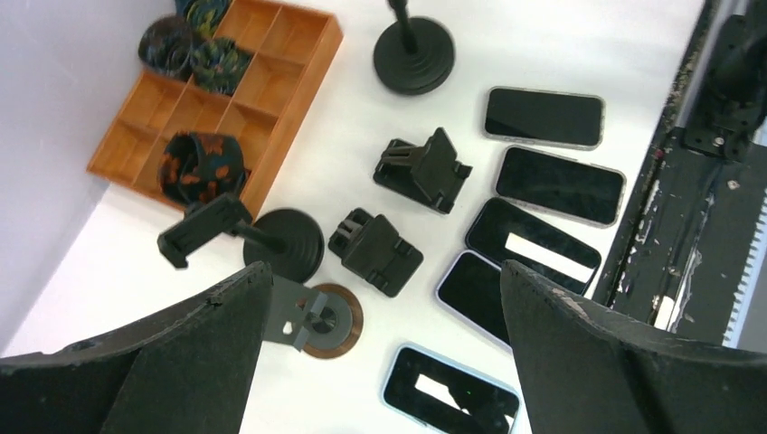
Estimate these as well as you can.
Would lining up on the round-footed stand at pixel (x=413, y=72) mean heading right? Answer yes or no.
Yes.
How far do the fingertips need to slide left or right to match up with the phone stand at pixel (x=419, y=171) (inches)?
Around 1.4 inches right.
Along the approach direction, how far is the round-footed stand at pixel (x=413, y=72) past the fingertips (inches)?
16.1 inches.
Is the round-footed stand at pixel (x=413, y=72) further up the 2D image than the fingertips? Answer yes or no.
Yes.
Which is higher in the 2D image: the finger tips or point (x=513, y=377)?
In the 2D image, the finger tips appear higher than point (x=513, y=377).
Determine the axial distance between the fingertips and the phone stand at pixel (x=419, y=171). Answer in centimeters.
Close to 23.2 centimeters.
